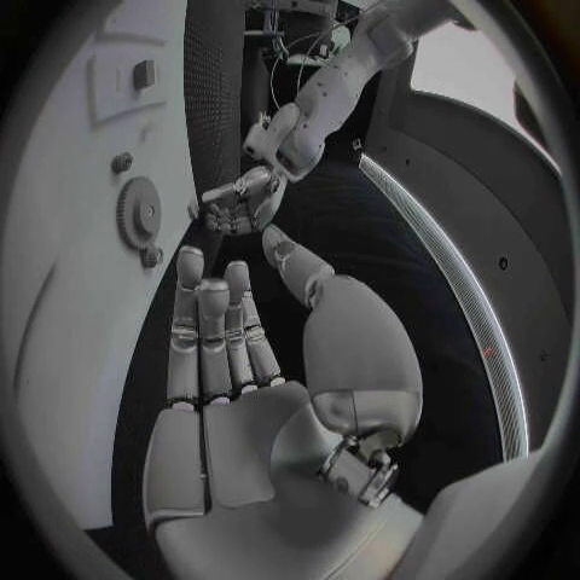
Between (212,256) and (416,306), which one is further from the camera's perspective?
(416,306)

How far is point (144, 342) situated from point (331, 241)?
1.069 meters

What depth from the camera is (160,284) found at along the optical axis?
178mm

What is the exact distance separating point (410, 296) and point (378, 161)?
179.2 centimetres

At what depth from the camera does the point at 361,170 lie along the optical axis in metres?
2.094

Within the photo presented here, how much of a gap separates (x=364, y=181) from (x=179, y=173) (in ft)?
7.416

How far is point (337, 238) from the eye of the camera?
42.19 inches

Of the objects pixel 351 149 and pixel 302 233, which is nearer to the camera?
pixel 302 233

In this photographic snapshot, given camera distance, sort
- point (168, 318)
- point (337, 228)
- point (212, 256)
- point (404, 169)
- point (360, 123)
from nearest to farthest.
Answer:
point (168, 318), point (212, 256), point (337, 228), point (404, 169), point (360, 123)

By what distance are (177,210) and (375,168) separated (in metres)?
2.535

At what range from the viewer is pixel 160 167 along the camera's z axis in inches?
5.57

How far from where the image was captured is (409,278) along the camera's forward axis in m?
0.977

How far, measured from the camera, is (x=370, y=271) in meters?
0.951

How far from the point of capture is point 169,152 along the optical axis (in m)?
0.153

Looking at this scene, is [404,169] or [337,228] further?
[404,169]

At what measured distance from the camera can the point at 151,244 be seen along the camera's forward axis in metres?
0.140

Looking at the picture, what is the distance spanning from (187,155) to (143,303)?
7.69 inches

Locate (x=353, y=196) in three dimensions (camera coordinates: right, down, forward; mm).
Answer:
(703, -774, 1498)

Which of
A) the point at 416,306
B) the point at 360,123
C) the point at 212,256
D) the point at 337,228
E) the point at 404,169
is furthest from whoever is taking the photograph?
the point at 360,123

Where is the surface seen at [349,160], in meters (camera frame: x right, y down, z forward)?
(1.004, -1.624, 2.126)

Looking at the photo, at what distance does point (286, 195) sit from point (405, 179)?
4.684 feet

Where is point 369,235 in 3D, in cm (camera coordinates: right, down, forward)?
(66.1, -34.5, 116.2)

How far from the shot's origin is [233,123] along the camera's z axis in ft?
1.300
